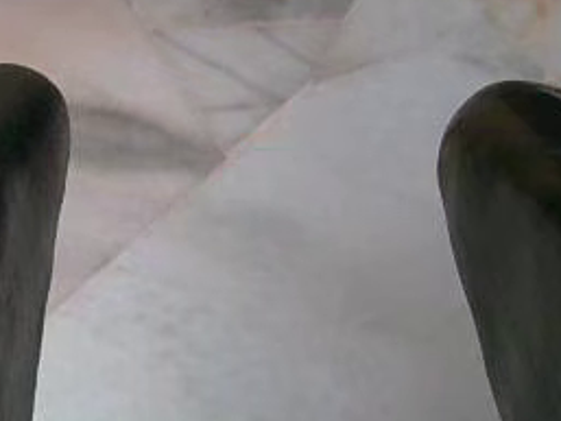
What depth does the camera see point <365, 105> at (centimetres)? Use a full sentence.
The range from the camera to point <365, 105> is 72.0 cm.
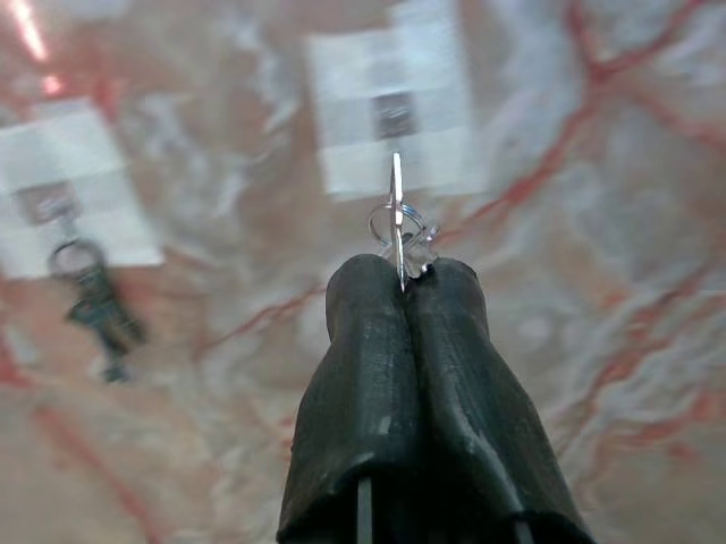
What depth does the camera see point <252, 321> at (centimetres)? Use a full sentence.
The range from the camera to point <252, 321> is 32.3 cm.
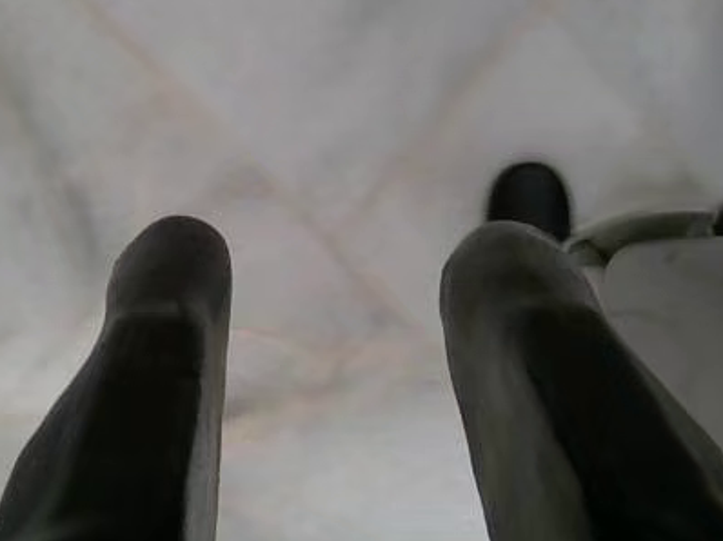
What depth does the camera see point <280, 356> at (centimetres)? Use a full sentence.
The range from the camera to point <280, 356> is 63.9 cm.
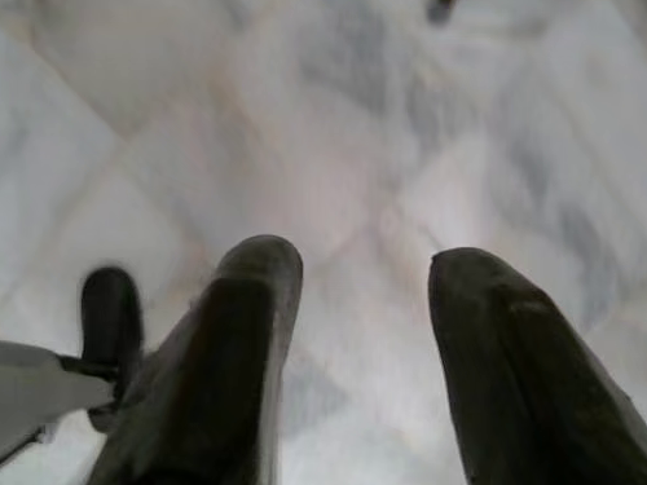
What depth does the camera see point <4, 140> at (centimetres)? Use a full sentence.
The range from the camera to point <4, 140> is 62.3 cm.
